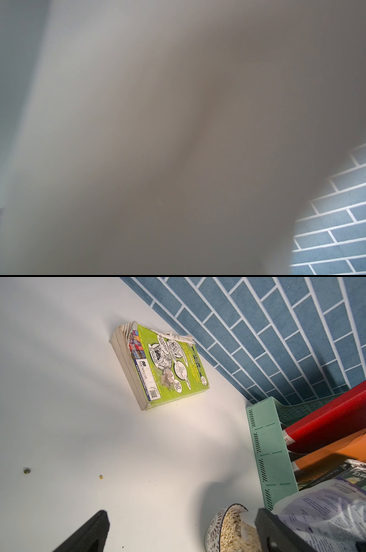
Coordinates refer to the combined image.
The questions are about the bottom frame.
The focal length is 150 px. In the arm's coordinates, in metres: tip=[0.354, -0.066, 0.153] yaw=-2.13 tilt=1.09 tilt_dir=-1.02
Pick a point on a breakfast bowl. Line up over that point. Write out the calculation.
Breakfast bowl: pixel (212, 529)
Going straight down, the gripper lands at: (110, 508)
Error right in the image ≈ 0.155 m
Error up in the image ≈ -0.031 m
Image right, in the arm's axes = (cos(yaw), sin(yaw)) = (cos(-2.13), sin(-2.13)) = (-0.531, -0.848)
Image up, in the arm's axes = (-sin(yaw), cos(yaw)) = (0.848, -0.531)
Move = error right × image right + error up × image up = 0.155 × (-0.531, -0.848) + (-0.031) × (0.848, -0.531) = (-0.109, -0.115) m
Goal = tip + move = (0.354, -0.066) + (-0.109, -0.115) = (0.245, -0.181) m
Length of the move = √((-0.109)² + (-0.115)²) = 0.158 m
Already lined up (within 0.02 m)? 0.158 ≥ 0.02, so no
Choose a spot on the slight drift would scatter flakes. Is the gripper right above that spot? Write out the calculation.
Slight drift would scatter flakes: pixel (229, 524)
Going straight down, the gripper lands at: (110, 508)
Error right in the image ≈ 0.178 m
Error up in the image ≈ -0.026 m
Image right, in the arm's axes = (cos(yaw), sin(yaw)) = (cos(-2.13), sin(-2.13)) = (-0.531, -0.848)
Image up, in the arm's axes = (-sin(yaw), cos(yaw)) = (0.848, -0.531)
Move = error right × image right + error up × image up = 0.178 × (-0.531, -0.848) + (-0.026) × (0.848, -0.531) = (-0.117, -0.137) m
Goal = tip + move = (0.354, -0.066) + (-0.117, -0.137) = (0.237, -0.203) m
Length of the move = √((-0.117)² + (-0.137)²) = 0.180 m
Lined up (within 0.02 m)? 0.180 ≥ 0.02, so no
